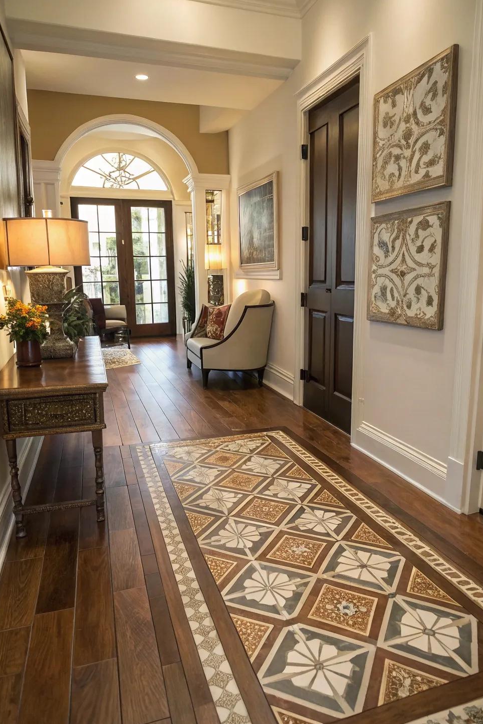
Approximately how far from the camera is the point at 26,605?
1782 mm

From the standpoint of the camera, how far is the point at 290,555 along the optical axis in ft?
6.85

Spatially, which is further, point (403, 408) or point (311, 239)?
point (311, 239)

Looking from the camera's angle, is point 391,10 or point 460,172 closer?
point 460,172

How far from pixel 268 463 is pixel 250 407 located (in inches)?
50.6

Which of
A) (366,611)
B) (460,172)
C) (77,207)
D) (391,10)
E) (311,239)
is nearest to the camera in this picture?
(366,611)

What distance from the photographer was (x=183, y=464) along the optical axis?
121 inches

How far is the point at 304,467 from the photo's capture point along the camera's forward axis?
9.82 feet

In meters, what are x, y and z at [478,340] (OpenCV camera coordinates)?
(1.08, -0.10, 2.26)

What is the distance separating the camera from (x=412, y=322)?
263 centimetres

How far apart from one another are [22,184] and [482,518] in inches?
145

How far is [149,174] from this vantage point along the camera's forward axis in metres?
8.67

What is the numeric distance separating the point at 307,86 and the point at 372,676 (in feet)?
12.6

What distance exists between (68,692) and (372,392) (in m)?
2.30

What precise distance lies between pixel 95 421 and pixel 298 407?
2376 millimetres

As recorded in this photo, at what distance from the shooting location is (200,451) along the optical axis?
10.8ft

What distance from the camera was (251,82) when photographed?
448cm

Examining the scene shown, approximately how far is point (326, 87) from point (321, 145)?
40 centimetres

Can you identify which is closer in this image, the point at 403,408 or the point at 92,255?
the point at 403,408

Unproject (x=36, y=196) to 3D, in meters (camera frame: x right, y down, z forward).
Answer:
(-2.28, -1.84, 5.47)

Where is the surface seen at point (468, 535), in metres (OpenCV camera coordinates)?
(1.02, 0.78, 2.21)

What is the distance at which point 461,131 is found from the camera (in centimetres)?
227

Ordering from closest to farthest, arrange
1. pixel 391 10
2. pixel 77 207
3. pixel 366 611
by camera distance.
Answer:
pixel 366 611, pixel 391 10, pixel 77 207
